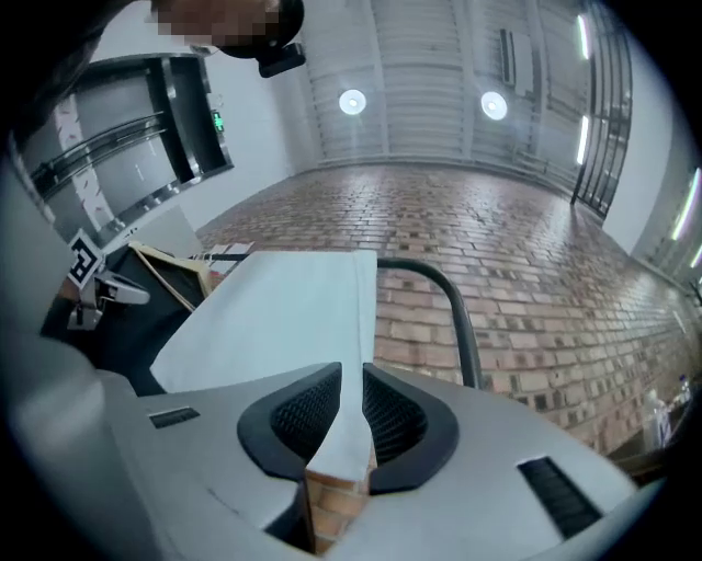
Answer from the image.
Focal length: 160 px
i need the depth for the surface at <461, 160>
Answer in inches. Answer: 111.0 inches
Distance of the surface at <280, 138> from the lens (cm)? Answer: 256.2 centimeters
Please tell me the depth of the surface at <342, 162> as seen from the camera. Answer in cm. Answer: 343.4 centimeters
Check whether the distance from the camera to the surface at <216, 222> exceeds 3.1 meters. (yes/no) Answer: no
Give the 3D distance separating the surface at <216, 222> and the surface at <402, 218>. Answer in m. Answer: 2.000 meters
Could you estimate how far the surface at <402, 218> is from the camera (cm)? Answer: 93.9 centimeters
